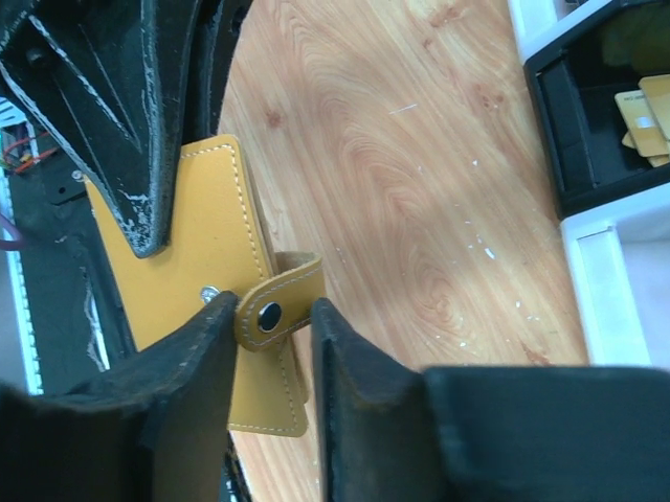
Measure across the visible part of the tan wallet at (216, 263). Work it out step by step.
True size ≈ 9.9 cm
Edges: (181, 154), (270, 433)
Size in pixels = √((270 − 181)² + (433 − 154)²) = 293 px
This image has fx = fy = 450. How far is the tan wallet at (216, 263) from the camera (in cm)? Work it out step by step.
Depth = focal length × true size ÷ size in pixels = 450 × 9.9 ÷ 293 = 15.2 cm
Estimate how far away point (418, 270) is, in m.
0.31
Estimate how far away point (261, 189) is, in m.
0.35
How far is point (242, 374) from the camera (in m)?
0.15
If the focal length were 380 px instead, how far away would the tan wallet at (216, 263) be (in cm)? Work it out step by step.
Depth = focal length × true size ÷ size in pixels = 380 × 9.9 ÷ 293 = 12.8 cm
